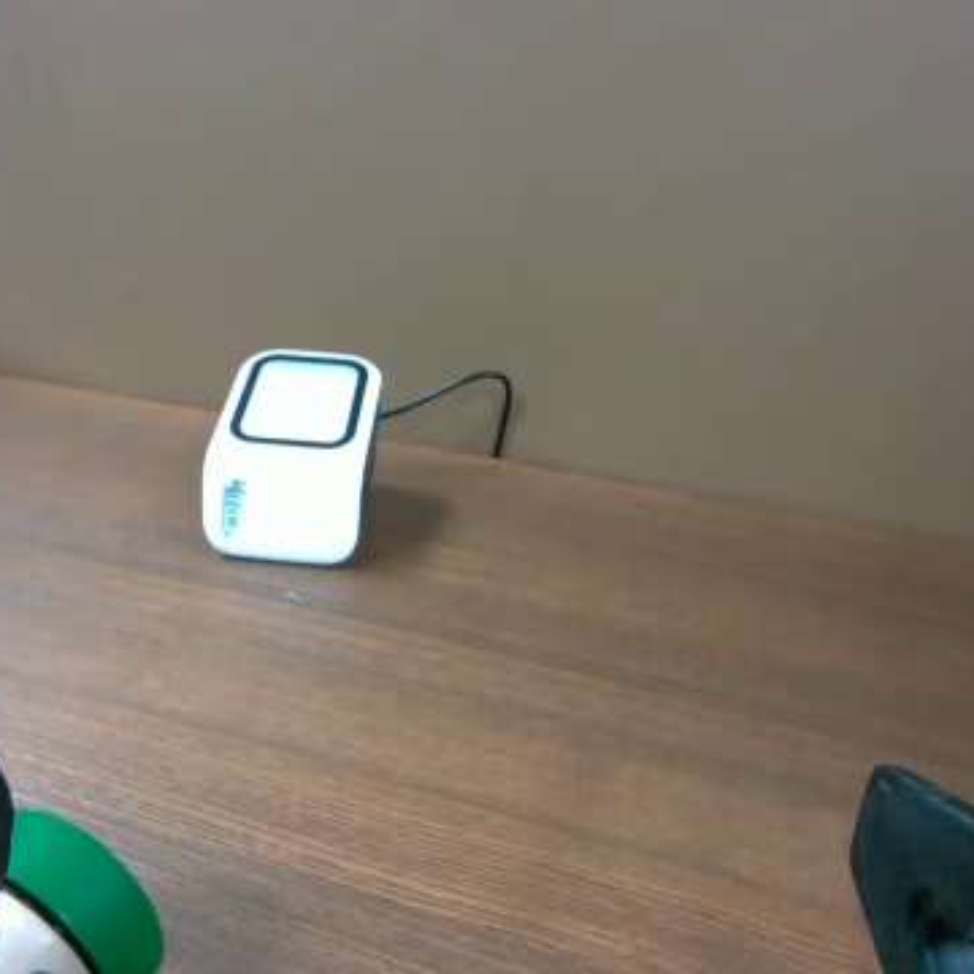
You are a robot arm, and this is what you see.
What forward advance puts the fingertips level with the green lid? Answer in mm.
Something like 93 mm.
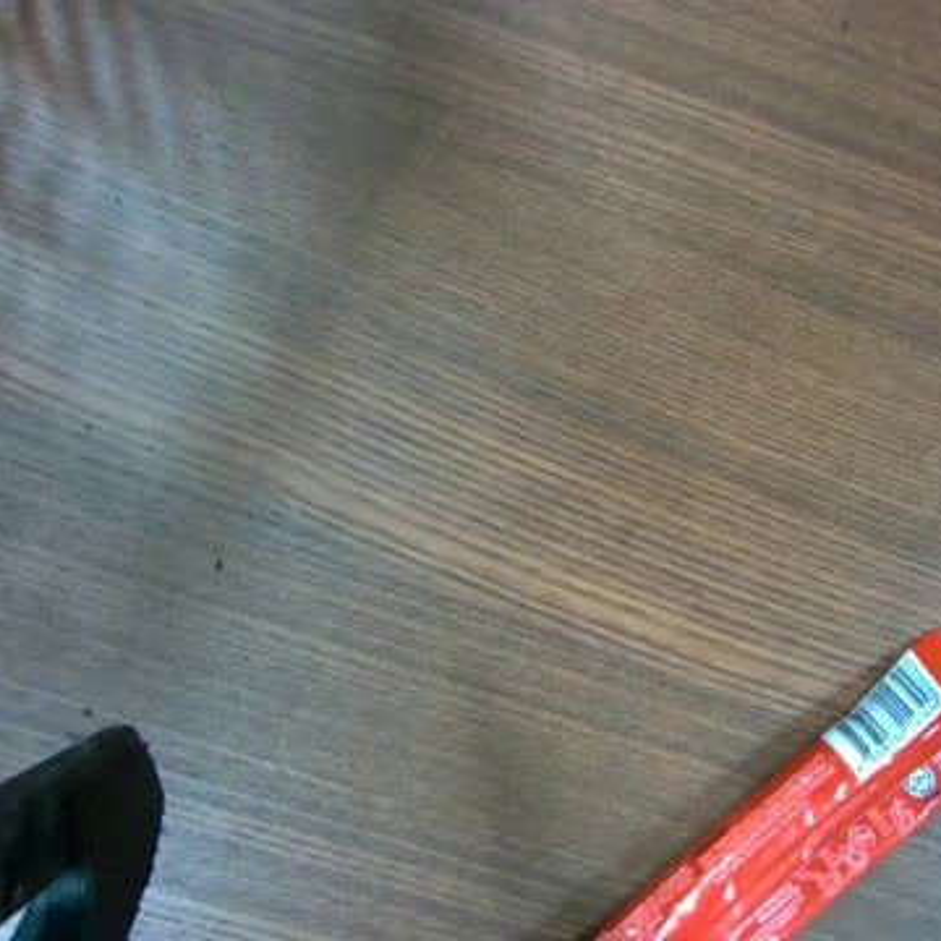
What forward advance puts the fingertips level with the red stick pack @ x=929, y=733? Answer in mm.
Something like 90 mm.
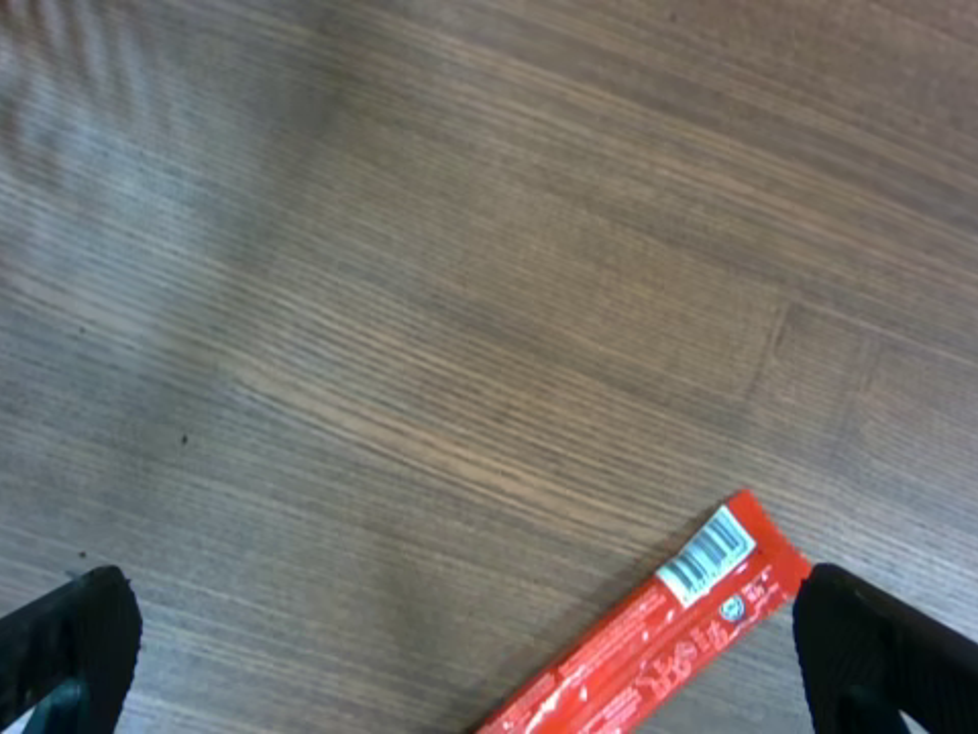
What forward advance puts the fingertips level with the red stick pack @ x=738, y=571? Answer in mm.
Something like 90 mm.
